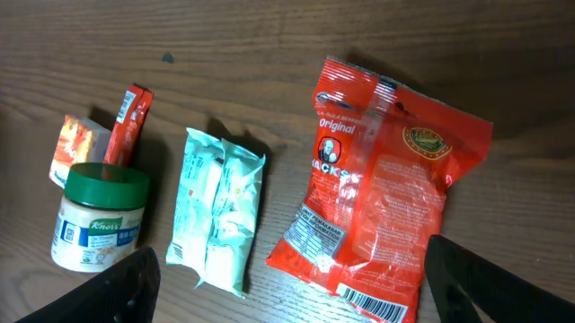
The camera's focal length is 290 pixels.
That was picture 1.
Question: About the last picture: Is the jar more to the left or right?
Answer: left

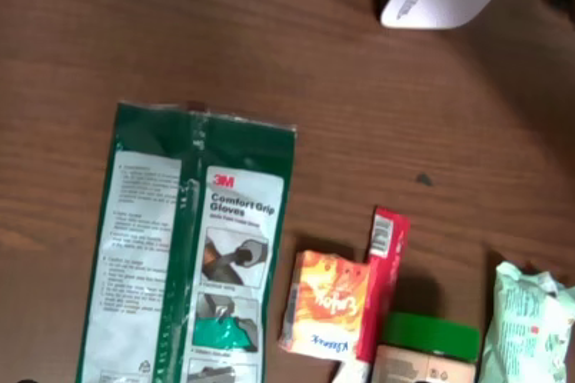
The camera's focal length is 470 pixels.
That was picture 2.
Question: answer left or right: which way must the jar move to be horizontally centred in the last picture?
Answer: left

